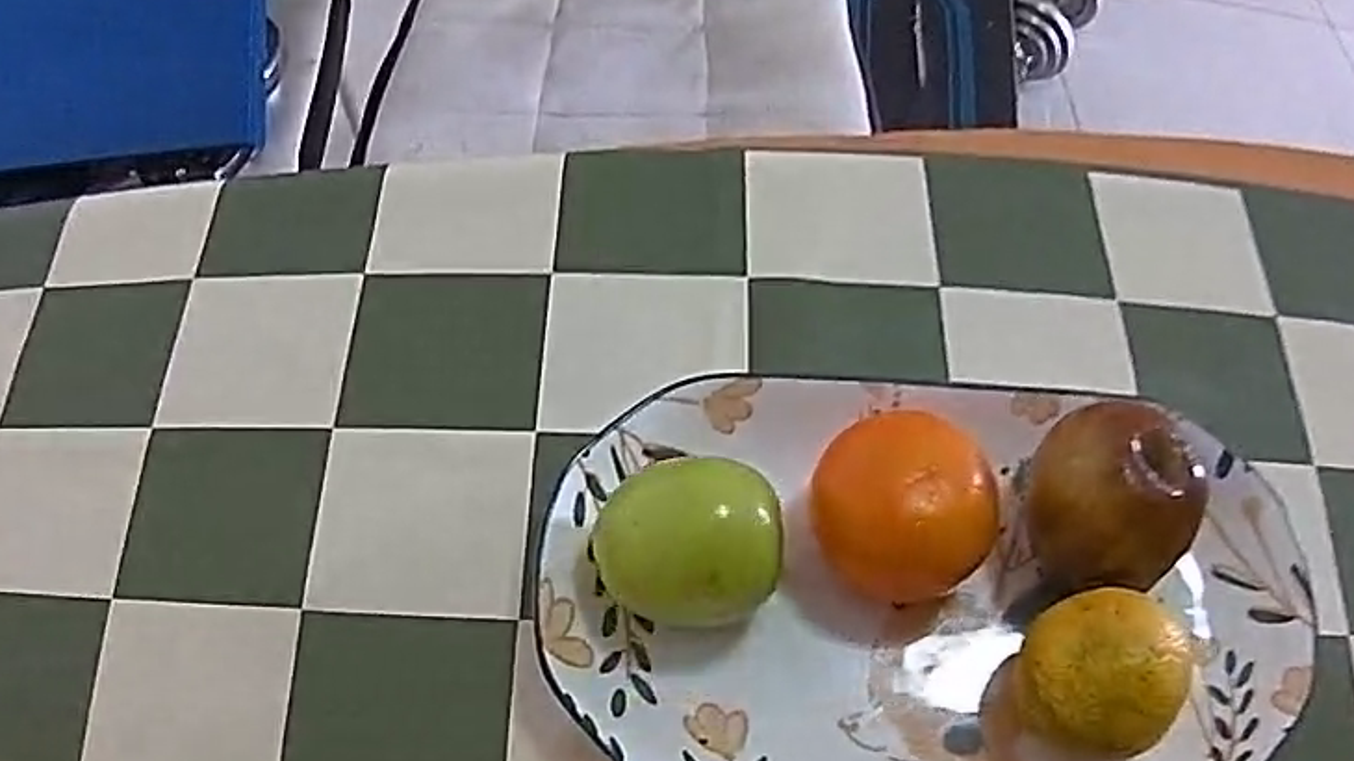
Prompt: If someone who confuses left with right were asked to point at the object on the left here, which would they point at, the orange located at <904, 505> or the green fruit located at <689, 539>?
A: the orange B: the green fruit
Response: A

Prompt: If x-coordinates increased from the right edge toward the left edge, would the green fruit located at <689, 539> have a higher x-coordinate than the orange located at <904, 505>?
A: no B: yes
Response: B

